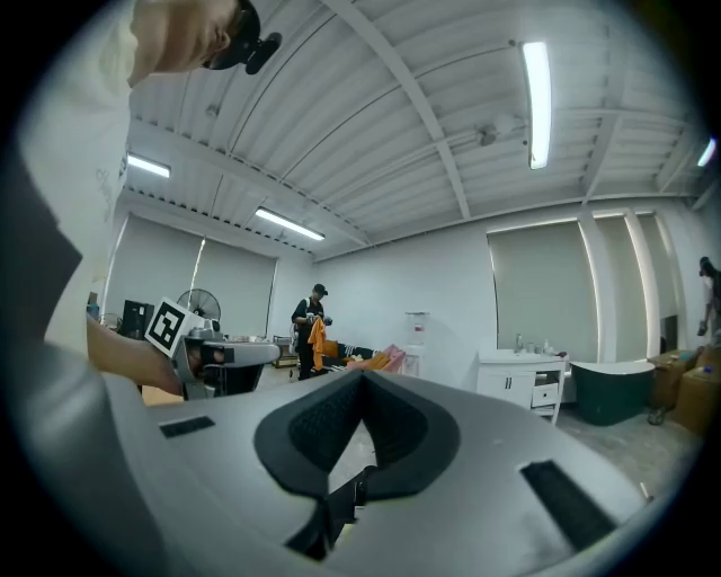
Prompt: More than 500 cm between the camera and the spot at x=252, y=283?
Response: No.

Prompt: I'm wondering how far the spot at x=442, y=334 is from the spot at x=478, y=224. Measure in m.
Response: 1.820 m.

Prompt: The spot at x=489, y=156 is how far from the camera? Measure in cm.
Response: 132.2 cm.

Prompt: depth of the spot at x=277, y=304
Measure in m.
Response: 3.886 m.

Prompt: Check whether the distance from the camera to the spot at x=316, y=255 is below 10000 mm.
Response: Yes.

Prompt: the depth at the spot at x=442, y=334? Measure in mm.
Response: 2350 mm.

